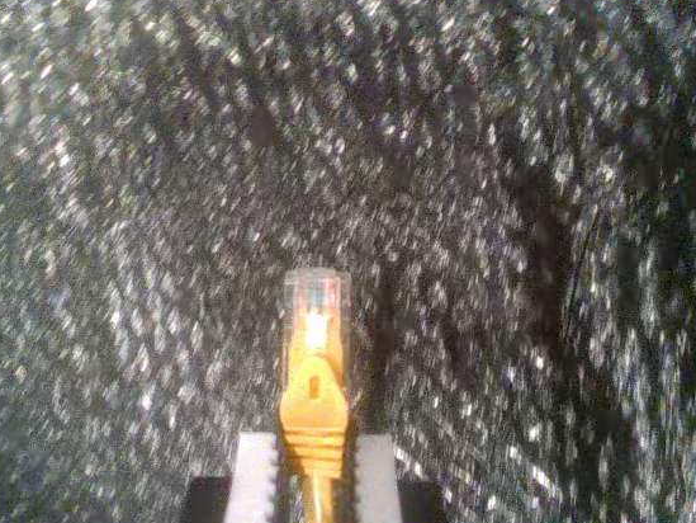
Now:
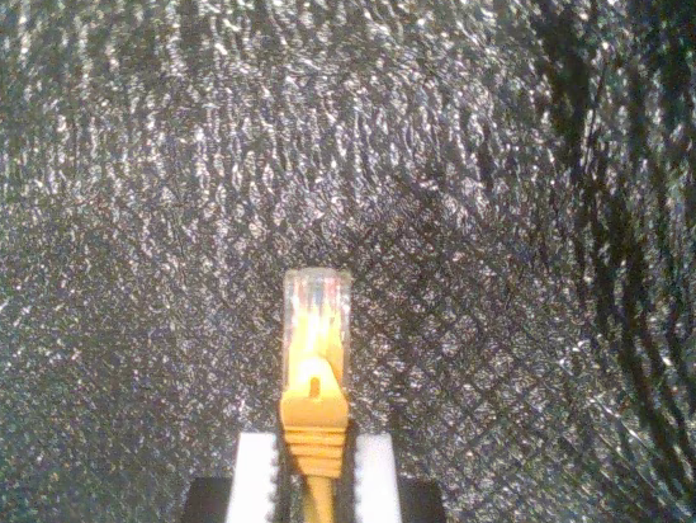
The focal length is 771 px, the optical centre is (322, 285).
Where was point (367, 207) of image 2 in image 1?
hidden
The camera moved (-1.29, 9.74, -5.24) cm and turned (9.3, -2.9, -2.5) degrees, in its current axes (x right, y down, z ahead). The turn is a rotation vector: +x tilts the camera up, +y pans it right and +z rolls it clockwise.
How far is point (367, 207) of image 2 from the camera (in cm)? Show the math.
In image 1: hidden, so can't triangulate
Depth by eye ≈ 28.2 cm
